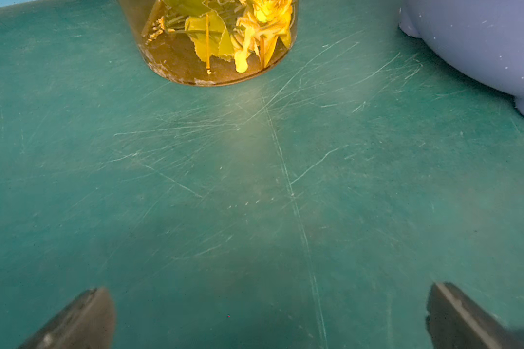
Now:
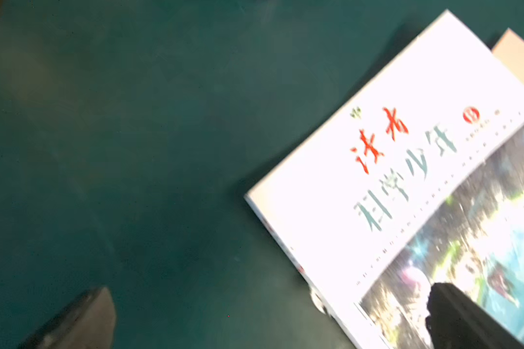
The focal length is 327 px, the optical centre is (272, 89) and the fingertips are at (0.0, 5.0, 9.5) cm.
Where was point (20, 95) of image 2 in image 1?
[273, 130]
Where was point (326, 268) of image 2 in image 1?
out of view
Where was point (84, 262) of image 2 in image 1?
[286, 323]
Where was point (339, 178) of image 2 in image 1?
out of view
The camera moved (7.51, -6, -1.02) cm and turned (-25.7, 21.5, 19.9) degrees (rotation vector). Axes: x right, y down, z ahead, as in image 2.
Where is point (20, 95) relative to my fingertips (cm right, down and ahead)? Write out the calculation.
Same point in image 1: (273, 130)
Lens distortion: small
Corrected for the turn = (273, 130) rotated by (25.7, -21.5, -19.9) degrees = (130, -1)
Shift in x = 130 - 20 = 110 px
Pixels from centre = 130 - 272 = -142 px
Depth = (focal length × move right - pixels from centre × move ahead) / shift = (327 × 7.51 - (-142) × (-1.02)) / 110 = (2455.77 - 144.84) / 110 = 2310.93 / 110 = 21.0 cm
Right of the camera = (x - centre x) × depth / focal length = (20 - 272) × 21.0 / 327 = -16.2 cm
Down from the camera = (y - centre y) × depth / focal length = (95 - 89) × 21.0 / 327 = 0.4 cm
Offset = (right, down, depth) - fingertips = (-16.2, 0.4, 21.0) - (0.0, 5.0, 9.5) = (-16.2, -4.6, 11.5) cm
Between the fingers? no
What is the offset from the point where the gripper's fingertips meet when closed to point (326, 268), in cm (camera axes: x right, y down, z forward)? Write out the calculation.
Same point in image 1: out of view, so can't triangulate
Depth by eye ≈ 18.3 cm
Right of the camera ≈ 3.0 cm
Down from the camera ≈ 9.4 cm
Offset = (right, down, depth) - fingertips = (3.0, 9.4, 18.3) - (0.0, 5.0, 9.5) = (3.0, 4.4, 8.8) cm
Between the fingers? no
